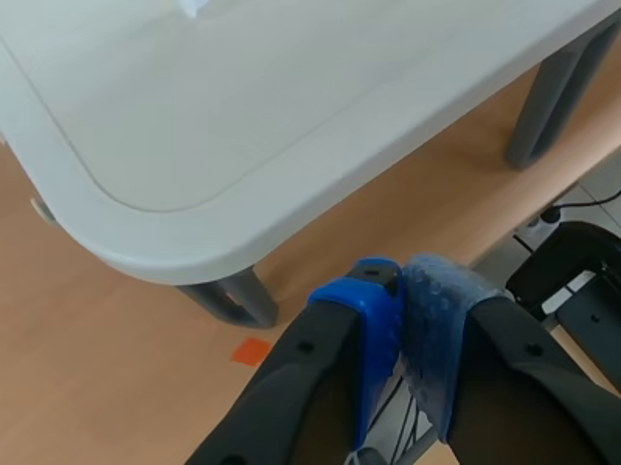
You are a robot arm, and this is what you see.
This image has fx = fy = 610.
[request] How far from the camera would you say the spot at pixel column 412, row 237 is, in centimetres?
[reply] 45.9 cm
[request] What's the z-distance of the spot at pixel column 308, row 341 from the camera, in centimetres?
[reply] 9.7 cm
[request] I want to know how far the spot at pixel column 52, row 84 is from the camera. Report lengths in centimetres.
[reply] 26.5 cm
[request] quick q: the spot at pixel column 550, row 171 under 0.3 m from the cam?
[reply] no
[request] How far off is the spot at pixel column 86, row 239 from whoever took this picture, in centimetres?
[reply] 24.4 cm
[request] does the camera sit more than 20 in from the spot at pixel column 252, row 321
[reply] no
